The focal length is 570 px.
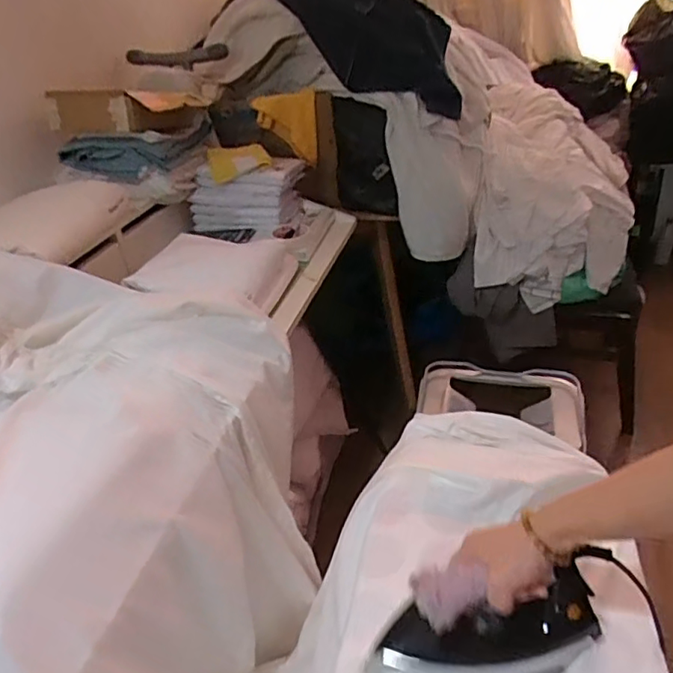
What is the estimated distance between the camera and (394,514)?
2.352ft

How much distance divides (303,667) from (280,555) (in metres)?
0.183

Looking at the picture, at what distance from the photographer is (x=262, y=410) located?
35.08 inches

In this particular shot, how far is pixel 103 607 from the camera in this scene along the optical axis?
585 millimetres

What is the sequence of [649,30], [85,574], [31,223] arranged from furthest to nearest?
[649,30], [31,223], [85,574]

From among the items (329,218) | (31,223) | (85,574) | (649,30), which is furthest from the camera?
(649,30)

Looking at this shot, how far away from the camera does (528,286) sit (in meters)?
1.546

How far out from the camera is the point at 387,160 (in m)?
1.417

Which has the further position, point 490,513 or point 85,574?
point 490,513

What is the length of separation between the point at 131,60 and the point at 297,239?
664mm

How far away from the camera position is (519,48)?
234.0cm

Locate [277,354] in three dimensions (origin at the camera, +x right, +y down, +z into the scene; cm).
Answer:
(-9.8, 3.0, 94.8)

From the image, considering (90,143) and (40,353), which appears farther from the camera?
(90,143)

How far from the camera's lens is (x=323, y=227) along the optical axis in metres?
1.338

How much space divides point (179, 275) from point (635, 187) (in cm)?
201.7

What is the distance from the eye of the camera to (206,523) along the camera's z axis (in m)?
0.736

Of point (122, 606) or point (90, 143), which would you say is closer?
point (122, 606)

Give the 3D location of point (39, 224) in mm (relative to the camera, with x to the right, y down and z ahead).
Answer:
(-559, -210, 1079)

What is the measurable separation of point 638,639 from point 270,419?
0.564m

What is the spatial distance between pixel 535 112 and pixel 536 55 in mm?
936

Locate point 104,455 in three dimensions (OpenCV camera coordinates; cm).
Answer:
(-27.1, 13.8, 67.0)

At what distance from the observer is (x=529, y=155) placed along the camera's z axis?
1571mm

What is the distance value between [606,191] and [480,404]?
90.3 centimetres
